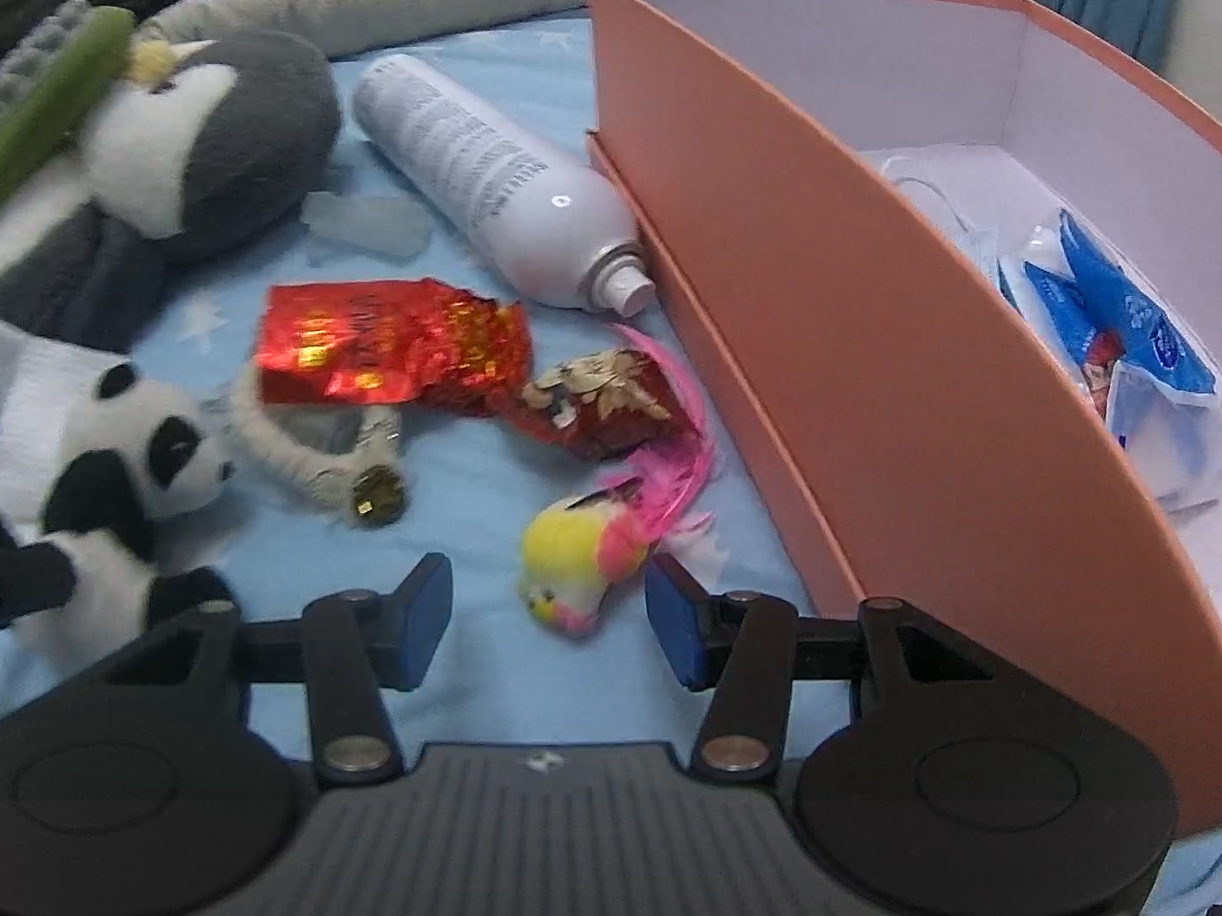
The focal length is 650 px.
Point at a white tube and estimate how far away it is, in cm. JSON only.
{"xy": [554, 227], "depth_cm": 24.1}
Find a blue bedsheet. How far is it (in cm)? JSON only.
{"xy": [505, 682], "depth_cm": 17.6}
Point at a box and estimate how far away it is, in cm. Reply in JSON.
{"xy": [916, 446], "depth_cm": 11.8}
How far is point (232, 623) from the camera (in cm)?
7.9
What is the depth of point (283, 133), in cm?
27.3
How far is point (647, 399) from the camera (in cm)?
20.4
